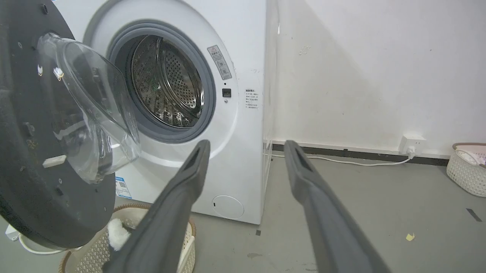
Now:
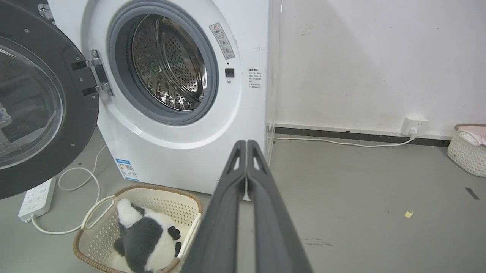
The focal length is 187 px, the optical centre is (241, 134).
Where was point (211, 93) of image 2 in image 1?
[208, 113]
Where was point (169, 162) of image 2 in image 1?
[164, 180]
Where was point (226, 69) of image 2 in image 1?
[223, 90]
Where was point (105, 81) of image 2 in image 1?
[105, 96]
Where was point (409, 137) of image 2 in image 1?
[407, 156]
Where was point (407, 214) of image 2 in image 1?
[408, 236]
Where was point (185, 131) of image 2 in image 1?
[182, 148]
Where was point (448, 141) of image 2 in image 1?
[446, 160]
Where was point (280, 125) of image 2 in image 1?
[278, 142]
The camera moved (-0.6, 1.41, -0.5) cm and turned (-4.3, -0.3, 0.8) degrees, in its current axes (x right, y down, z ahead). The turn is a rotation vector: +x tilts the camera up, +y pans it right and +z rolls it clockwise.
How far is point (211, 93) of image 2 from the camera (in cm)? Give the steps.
Match in image 1: (208, 113)
Lens distortion: small
Corrected for the turn = (208, 113) rotated by (4.3, 0.3, -0.8) degrees = (208, 99)
Disparity in y = 99 - 93 = 6 px, too small to triangulate
Depth ≈ 50.9 cm
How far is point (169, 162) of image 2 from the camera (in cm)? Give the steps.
Match in image 1: (164, 180)
Lens distortion: small
Corrected for the turn = (164, 180) rotated by (4.3, 0.3, -0.8) degrees = (167, 166)
Disparity in y = 166 - 162 = 4 px, too small to triangulate
Depth ≈ 66.8 cm
